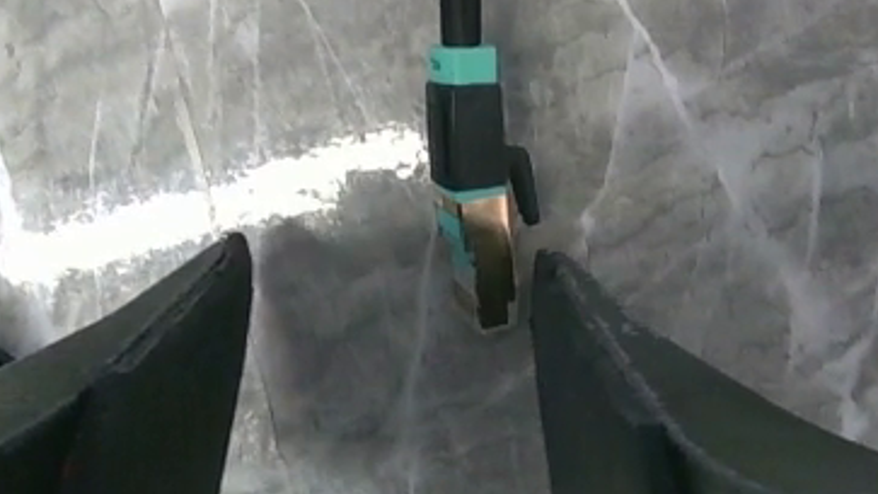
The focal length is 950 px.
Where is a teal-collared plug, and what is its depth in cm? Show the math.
Position in the image: (482, 175)
Opposite edges: (467, 47), (502, 326)
Size in the image = sqrt((502 - 467)**2 + (326 - 47)**2) = 281 px
Actual size ~ 4.3 cm
Distance from the camera = focal length * actual size / size in the image = 950 * 4.3 / 281 = 14.5 cm
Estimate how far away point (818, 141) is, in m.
0.148
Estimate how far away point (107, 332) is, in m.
0.104
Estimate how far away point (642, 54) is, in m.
0.151
